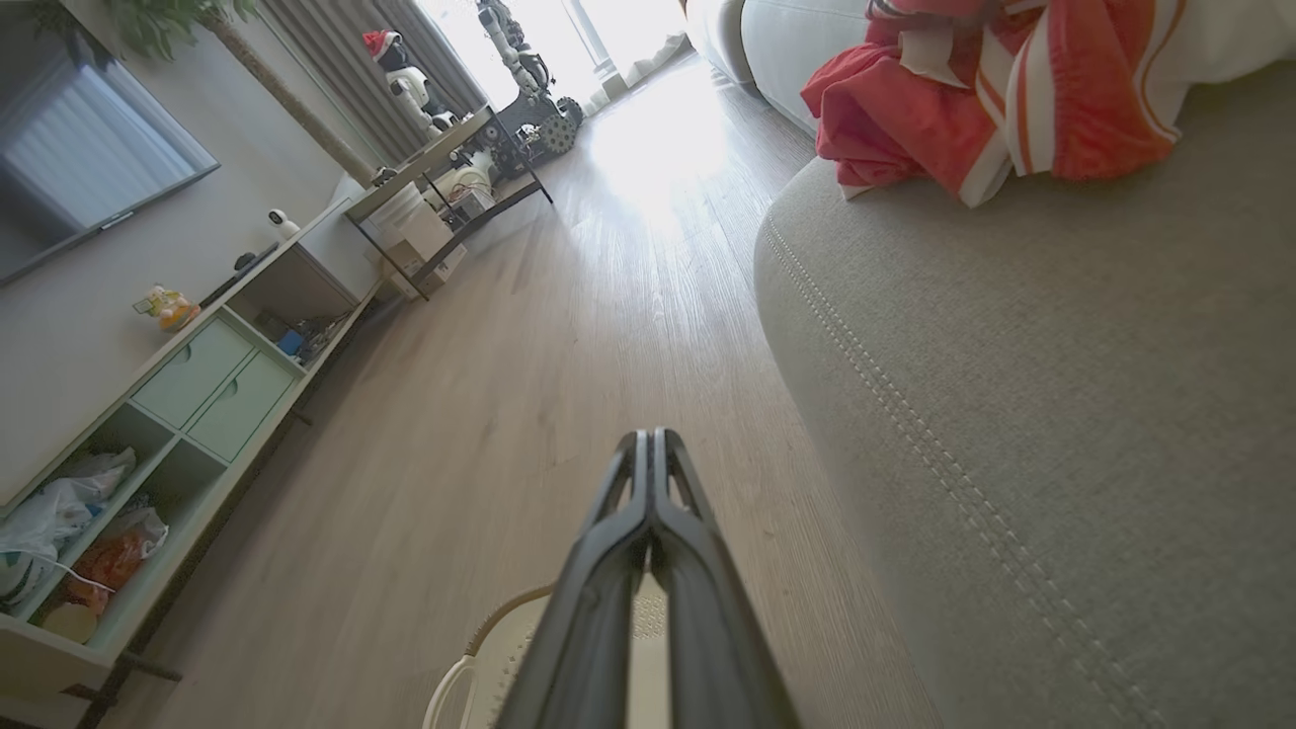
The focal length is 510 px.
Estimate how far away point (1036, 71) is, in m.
0.204
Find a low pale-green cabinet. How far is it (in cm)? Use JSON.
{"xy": [181, 404], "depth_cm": 138.5}
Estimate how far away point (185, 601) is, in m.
1.423
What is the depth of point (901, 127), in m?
0.252
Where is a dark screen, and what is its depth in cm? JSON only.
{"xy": [80, 171], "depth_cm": 170.1}
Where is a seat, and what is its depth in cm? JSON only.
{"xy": [1064, 404], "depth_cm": 18.3}
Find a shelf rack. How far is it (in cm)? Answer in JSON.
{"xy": [456, 204], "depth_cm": 275.9}
